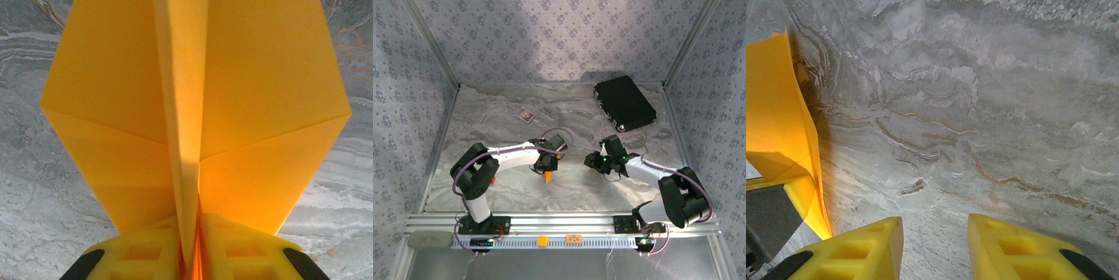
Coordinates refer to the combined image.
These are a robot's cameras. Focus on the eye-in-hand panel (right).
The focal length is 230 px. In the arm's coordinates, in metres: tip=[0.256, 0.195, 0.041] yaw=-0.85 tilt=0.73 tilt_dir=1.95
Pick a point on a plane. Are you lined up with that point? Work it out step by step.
Plane: pixel (775, 117)
Spot straight below the gripper: (971, 201)
Offset right in the picture ~ -0.173 m
Offset up in the picture ~ 0.036 m
Picture right, in the arm's axes = (cos(yaw), sin(yaw)) = (cos(-0.85), sin(-0.85)) = (0.660, -0.751)
Picture up, in the arm's axes = (-sin(yaw), cos(yaw)) = (0.751, 0.660)
Move = offset right * picture right + offset up * picture up = -0.173 * (0.660, -0.751) + 0.036 * (0.751, 0.660) = (-0.087, 0.154) m
Goal = tip + move = (0.256, 0.195) + (-0.087, 0.154) = (0.169, 0.349) m
Length of the move = sqrt((-0.087)**2 + 0.154**2) = 0.177 m
Lined up (within 0.02 m)? 0.177 >= 0.02, so no
